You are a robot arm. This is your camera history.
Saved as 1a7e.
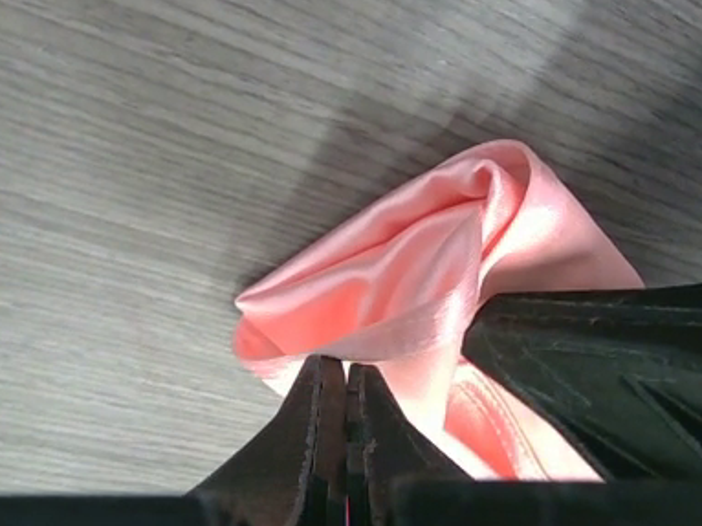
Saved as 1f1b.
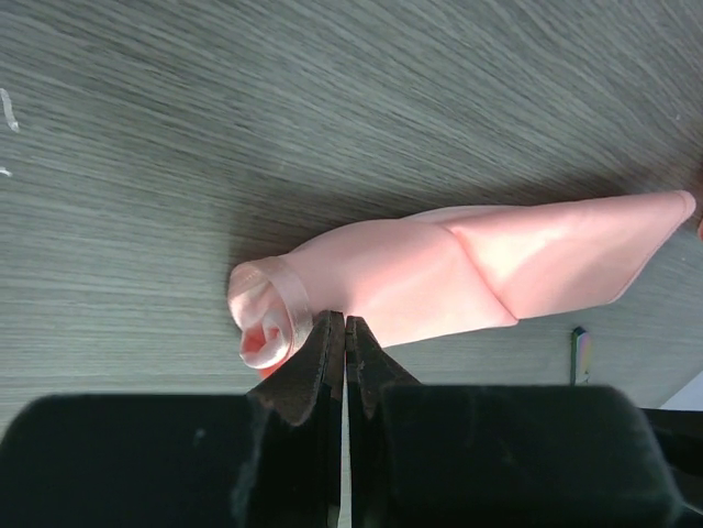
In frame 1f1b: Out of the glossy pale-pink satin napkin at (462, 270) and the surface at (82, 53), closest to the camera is the surface at (82, 53).
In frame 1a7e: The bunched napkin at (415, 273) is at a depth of 0.149 meters.
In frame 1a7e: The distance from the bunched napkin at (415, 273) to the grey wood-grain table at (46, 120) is 0.078 meters.
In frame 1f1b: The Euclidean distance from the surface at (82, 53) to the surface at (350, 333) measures 0.101 meters.
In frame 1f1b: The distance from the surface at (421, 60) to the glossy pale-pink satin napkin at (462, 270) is 0.088 meters.
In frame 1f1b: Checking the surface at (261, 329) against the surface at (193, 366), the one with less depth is the surface at (261, 329).
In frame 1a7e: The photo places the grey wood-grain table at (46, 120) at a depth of 0.140 meters.
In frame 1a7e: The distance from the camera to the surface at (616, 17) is 0.151 meters.
